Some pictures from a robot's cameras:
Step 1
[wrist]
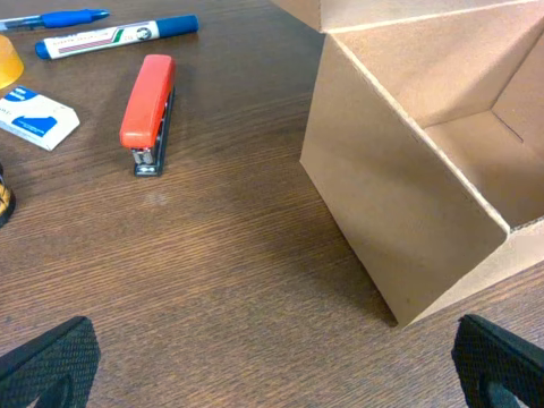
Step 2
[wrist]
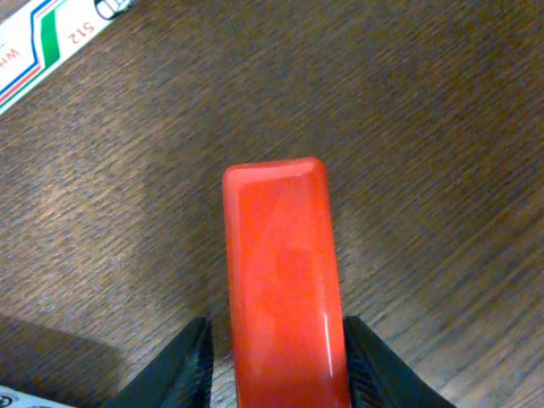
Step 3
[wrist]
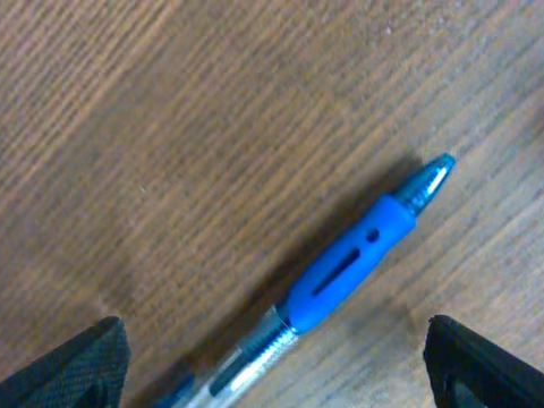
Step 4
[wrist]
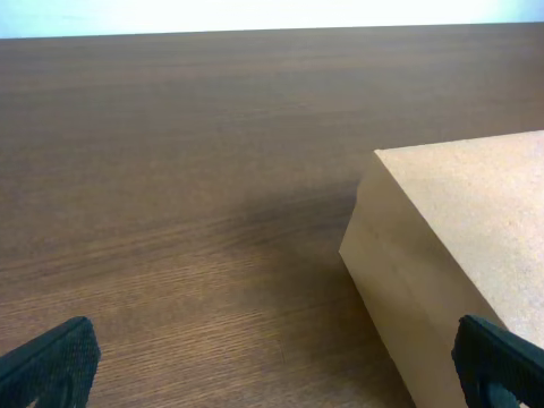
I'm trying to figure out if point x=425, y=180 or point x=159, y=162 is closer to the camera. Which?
Point x=425, y=180 and point x=159, y=162 differ in depth, and the closer of them is point x=425, y=180.

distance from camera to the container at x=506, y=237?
From the viewpoint of this photo, the container at x=506, y=237 is 0.171 meters away.

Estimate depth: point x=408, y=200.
From the lens, point x=408, y=200 is about 0.187 meters away.

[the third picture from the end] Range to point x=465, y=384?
Point x=465, y=384 lies at roughly 0.096 meters from the camera.

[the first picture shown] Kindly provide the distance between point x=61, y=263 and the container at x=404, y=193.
Between point x=61, y=263 and the container at x=404, y=193, the distance is 0.190 meters.

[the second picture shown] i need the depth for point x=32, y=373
In camera coordinates, point x=32, y=373 has a depth of 0.105 meters.

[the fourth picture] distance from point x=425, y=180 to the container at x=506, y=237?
Measured in 3D, the distance from point x=425, y=180 to the container at x=506, y=237 is 0.048 meters.

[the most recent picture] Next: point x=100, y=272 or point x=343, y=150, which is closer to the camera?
Point x=100, y=272 and point x=343, y=150 differ in depth, and the closer of them is point x=100, y=272.

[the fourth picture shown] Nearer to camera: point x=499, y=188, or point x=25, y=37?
Of point x=499, y=188 and point x=25, y=37, the camera is closer to point x=499, y=188.

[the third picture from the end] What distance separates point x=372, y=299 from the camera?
Point x=372, y=299 lies at roughly 0.099 meters from the camera.

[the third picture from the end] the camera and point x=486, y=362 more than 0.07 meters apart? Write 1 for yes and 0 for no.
1

